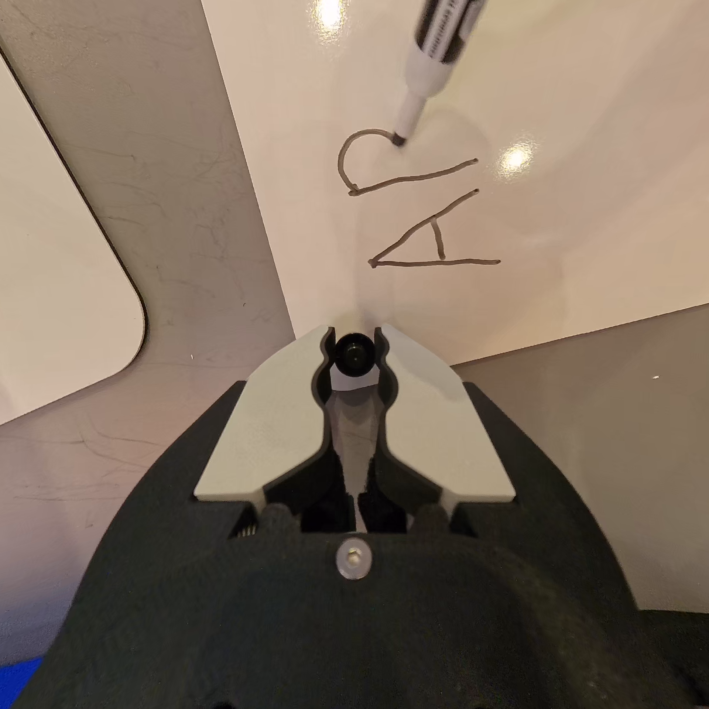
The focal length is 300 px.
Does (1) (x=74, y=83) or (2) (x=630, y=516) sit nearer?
(1) (x=74, y=83)

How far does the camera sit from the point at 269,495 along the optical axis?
0.063 m

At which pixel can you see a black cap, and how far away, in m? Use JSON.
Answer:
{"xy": [353, 355], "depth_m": 0.126}

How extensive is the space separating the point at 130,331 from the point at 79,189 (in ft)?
0.214

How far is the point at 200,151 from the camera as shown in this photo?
132mm

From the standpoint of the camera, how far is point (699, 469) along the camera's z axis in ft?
0.562

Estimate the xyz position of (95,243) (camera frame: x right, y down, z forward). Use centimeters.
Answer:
(-11.7, -5.0, 13.5)

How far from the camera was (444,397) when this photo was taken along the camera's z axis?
8.8 cm

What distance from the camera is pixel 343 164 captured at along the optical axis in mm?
135

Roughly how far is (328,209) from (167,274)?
0.082 metres

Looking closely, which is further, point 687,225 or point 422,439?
point 687,225

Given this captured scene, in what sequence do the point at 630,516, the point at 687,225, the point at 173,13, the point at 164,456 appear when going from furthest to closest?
the point at 630,516 > the point at 687,225 > the point at 173,13 > the point at 164,456

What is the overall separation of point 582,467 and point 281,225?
8.14 inches

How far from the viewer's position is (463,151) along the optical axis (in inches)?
5.37

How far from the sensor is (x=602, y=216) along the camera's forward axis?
0.144 meters

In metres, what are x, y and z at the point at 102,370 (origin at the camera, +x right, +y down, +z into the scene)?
(-0.123, 0.008, 0.145)

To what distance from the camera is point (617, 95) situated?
134mm

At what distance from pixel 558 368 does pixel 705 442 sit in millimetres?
101
